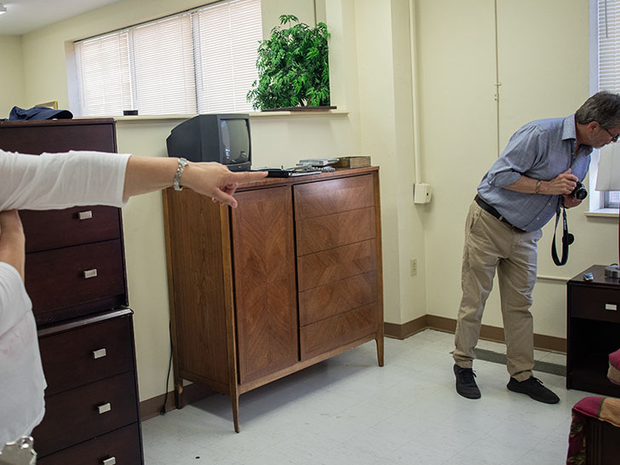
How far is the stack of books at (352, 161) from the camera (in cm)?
378.3
